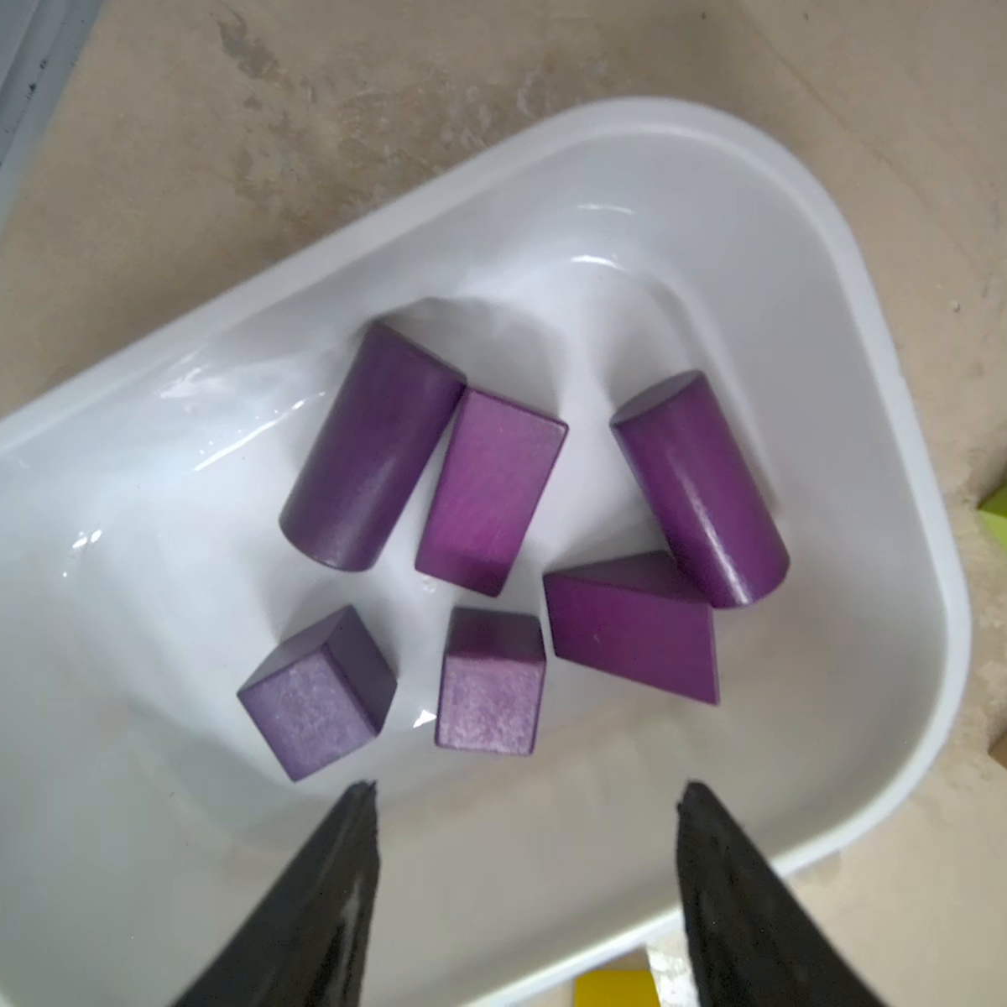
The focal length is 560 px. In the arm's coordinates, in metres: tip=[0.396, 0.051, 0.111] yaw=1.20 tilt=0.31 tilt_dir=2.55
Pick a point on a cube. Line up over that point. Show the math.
Cube: pixel (492, 680)
Where the gripper would land: (515, 625)
Offset right in the picture ~ -0.007 m
Offset up in the picture ~ -0.010 m
Picture right, in the arm's axes = (cos(yaw), sin(yaw)) = (cos(1.20), sin(1.20)) = (0.362, 0.932)
Picture up, in the arm's axes = (-sin(yaw), cos(yaw)) = (-0.932, 0.362)
Move = offset right * picture right + offset up * picture up = -0.007 * (0.362, 0.932) + (-0.010) * (-0.932, 0.362) = (0.007, -0.010) m
New position = tip + move = (0.396, 0.051) + (0.007, -0.010) = (0.403, 0.041) m
Distance to move = sqrt(0.007**2 + (-0.010)**2) = 0.012 m
Already lined up (within 0.02 m)? 0.012 < 0.02, so yes
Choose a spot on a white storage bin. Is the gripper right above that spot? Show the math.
White storage bin: pixel (886, 349)
Where the gripper would land: (515, 625)
Offset right in the picture ~ 0.072 m
Offset up in the picture ~ 0.072 m
Picture right, in the arm's axes = (cos(yaw), sin(yaw)) = (cos(1.20), sin(1.20)) = (0.362, 0.932)
Picture up, in the arm's axes = (-sin(yaw), cos(yaw)) = (-0.932, 0.362)
Move = offset right * picture right + offset up * picture up = 0.072 * (0.362, 0.932) + 0.072 * (-0.932, 0.362) = (-0.041, 0.093) m
New position = tip + move = (0.396, 0.051) + (-0.041, 0.093) = (0.355, 0.144) m
Distance to move = sqrt((-0.041)**2 + 0.093**2) = 0.102 m
Lined up (within 0.02 m)? 0.102 >= 0.02, so no
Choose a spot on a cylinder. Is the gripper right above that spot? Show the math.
Cylinder: pixel (371, 446)
Where the gripper would land: (515, 625)
Offset right in the picture ~ -0.037 m
Offset up in the picture ~ 0.051 m
Picture right, in the arm's axes = (cos(yaw), sin(yaw)) = (cos(1.20), sin(1.20)) = (0.362, 0.932)
Picture up, in the arm's axes = (-sin(yaw), cos(yaw)) = (-0.932, 0.362)
Move = offset right * picture right + offset up * picture up = -0.037 * (0.362, 0.932) + 0.051 * (-0.932, 0.362) = (-0.061, -0.016) m
New position = tip + move = (0.396, 0.051) + (-0.061, -0.016) = (0.335, 0.035) m
Distance to move = sqrt((-0.061)**2 + (-0.016)**2) = 0.063 m
Lined up (within 0.02 m)? 0.063 >= 0.02, so no
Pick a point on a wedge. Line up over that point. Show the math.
Wedge: pixel (632, 623)
Where the gripper would land: (515, 625)
Offset right in the picture ~ 0.032 m
Offset up in the picture ~ 0.003 m
Picture right, in the arm's axes = (cos(yaw), sin(yaw)) = (cos(1.20), sin(1.20)) = (0.362, 0.932)
Picture up, in the arm's axes = (-sin(yaw), cos(yaw)) = (-0.932, 0.362)
Move = offset right * picture right + offset up * picture up = 0.032 * (0.362, 0.932) + 0.003 * (-0.932, 0.362) = (0.009, 0.031) m
New position = tip + move = (0.396, 0.051) + (0.009, 0.031) = (0.405, 0.082) m
Distance to move = sqrt(0.009**2 + 0.031**2) = 0.032 m
Already lined up (within 0.02 m)? 0.032 >= 0.02, so no
